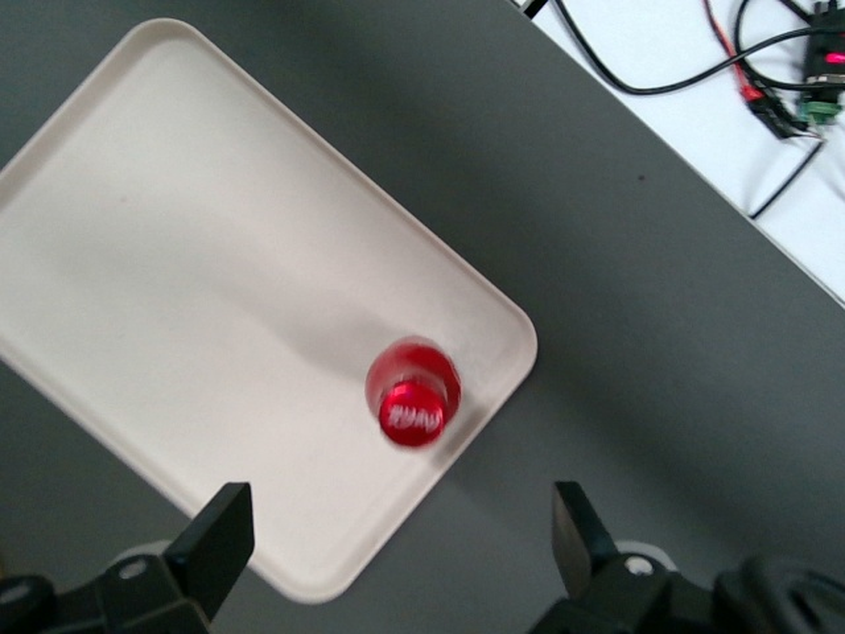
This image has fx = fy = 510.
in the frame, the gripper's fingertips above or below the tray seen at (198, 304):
below
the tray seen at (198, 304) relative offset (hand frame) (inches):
left: 6.3; up: 1.4; forward: 8.8
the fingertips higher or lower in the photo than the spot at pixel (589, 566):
higher
